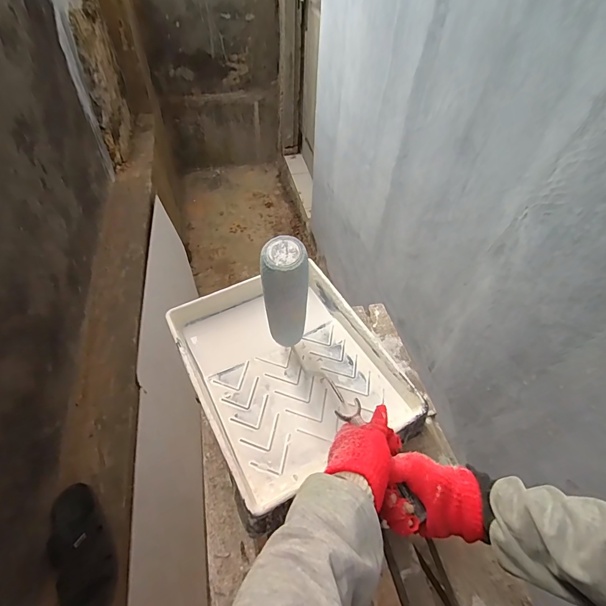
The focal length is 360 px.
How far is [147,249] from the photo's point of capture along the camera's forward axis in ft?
4.77

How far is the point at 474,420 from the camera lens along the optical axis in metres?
0.93

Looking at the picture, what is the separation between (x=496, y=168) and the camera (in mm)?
700

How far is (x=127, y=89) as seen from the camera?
2026 millimetres

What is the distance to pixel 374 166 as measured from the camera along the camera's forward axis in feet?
4.05

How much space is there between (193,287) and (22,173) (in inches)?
42.03

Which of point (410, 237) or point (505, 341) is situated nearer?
point (505, 341)

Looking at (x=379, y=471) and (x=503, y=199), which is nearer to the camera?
(x=379, y=471)

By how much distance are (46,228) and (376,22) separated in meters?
1.11

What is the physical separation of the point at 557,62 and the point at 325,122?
121.8 cm

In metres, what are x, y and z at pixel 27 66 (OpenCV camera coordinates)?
(-0.801, -0.688, 1.056)

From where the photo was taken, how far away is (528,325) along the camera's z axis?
0.69m

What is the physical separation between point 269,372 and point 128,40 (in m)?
2.15

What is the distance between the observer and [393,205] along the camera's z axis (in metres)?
1.16

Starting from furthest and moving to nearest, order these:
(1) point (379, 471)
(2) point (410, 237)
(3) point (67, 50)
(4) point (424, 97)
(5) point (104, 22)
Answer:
(5) point (104, 22) > (3) point (67, 50) > (2) point (410, 237) > (4) point (424, 97) > (1) point (379, 471)

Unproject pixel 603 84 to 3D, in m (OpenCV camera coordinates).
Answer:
(0.399, -0.290, 0.483)

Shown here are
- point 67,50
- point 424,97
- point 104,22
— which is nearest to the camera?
point 424,97

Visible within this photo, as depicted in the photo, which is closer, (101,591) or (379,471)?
(379,471)

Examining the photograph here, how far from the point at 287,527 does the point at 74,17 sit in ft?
6.61

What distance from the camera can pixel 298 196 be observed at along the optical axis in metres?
2.59

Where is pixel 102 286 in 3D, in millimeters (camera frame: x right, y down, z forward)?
(-712, -59, 1291)

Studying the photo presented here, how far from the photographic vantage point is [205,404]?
512mm

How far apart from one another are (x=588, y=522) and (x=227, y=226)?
242.3 centimetres
